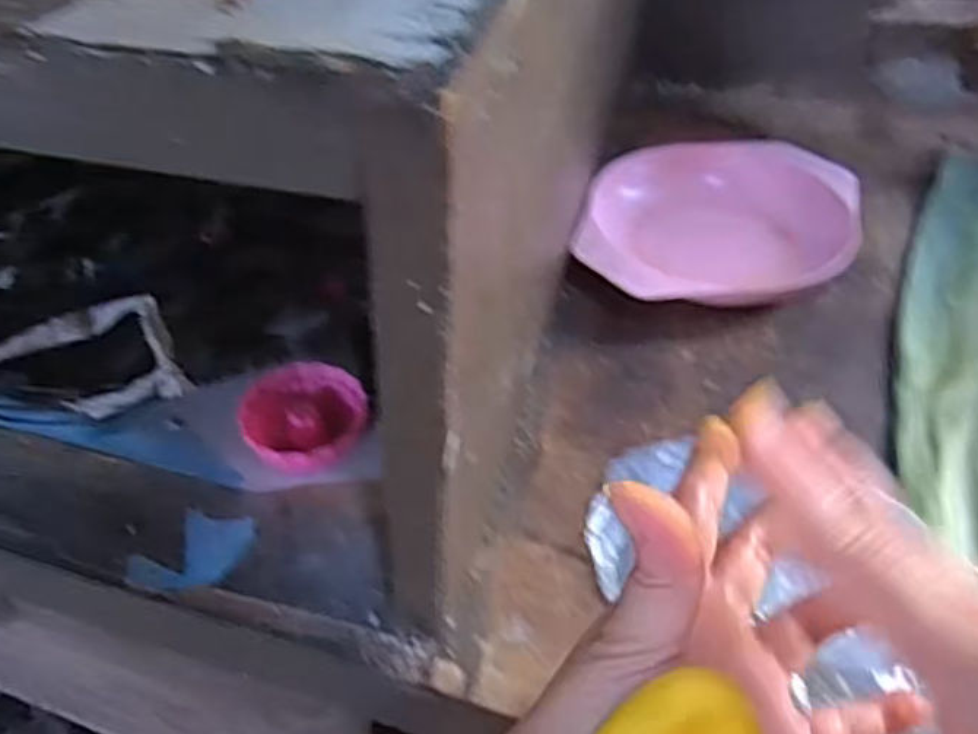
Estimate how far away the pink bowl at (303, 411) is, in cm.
43.0
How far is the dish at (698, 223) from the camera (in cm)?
51.9
